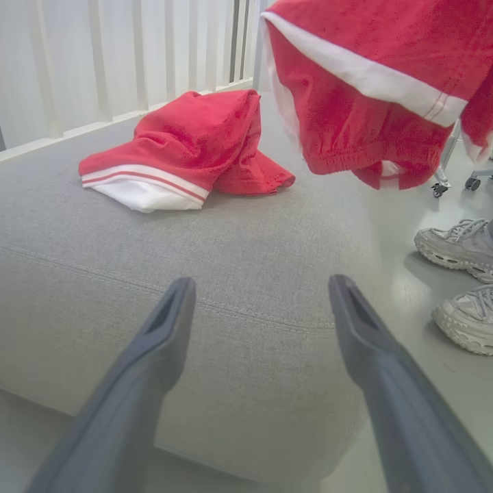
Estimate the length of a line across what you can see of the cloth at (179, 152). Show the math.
Real span ≈ 21.8 cm
Opposite edges: (80, 174), (259, 136)
Span in the image = √((259 - 80)² + (174 - 136)²) = 183 px
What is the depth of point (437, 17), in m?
0.20
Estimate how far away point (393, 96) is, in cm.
21.9
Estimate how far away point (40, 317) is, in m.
0.33
